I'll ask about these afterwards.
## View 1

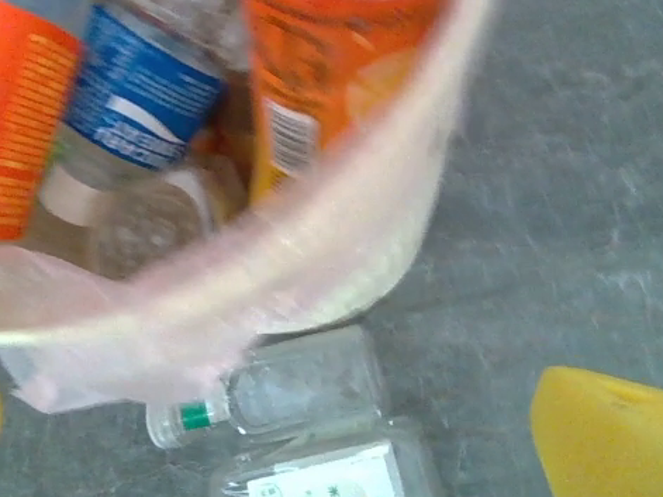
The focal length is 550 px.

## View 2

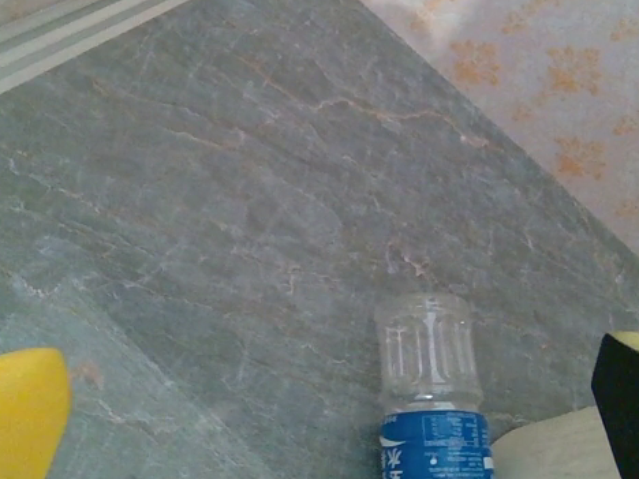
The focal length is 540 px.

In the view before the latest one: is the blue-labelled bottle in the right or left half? Left.
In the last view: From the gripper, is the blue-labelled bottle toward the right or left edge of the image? Right.
